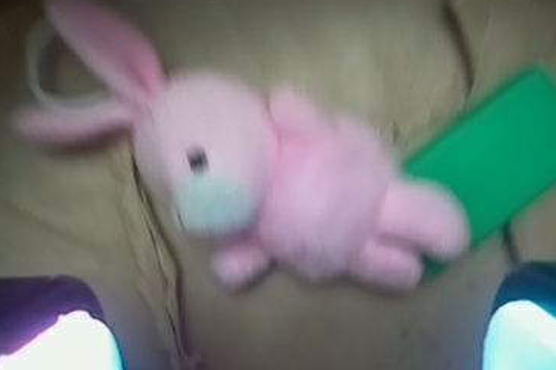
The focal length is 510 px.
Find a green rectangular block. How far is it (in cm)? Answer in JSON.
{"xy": [504, 154], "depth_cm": 14.5}
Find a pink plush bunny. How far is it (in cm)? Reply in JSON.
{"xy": [268, 180], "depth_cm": 12.2}
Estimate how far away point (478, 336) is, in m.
0.162
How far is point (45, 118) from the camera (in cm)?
12.5
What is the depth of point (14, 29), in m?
0.141
